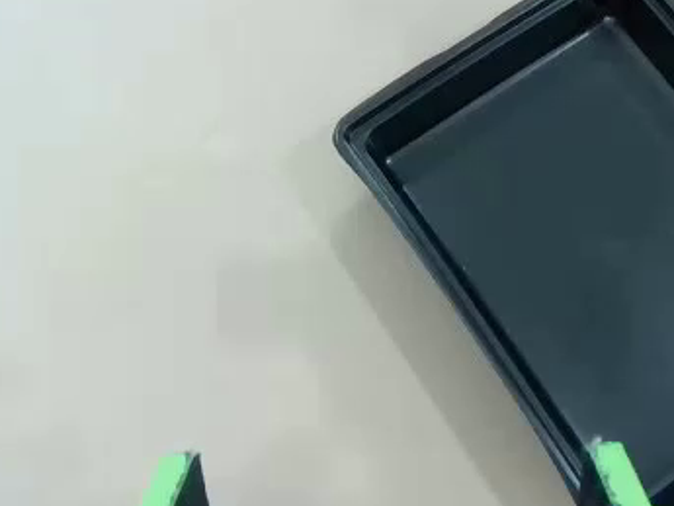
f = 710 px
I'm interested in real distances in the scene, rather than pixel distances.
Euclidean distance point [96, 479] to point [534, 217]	20.9 centimeters
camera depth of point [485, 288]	25.8 centimeters
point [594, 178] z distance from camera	25.7 centimeters
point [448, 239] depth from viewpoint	26.4 centimeters
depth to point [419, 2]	28.4 centimeters
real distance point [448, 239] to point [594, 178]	6.2 centimeters
